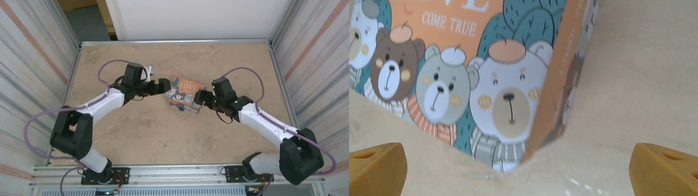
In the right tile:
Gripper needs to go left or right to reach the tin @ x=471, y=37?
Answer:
left
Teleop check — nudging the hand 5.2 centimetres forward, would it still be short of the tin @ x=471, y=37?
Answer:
yes
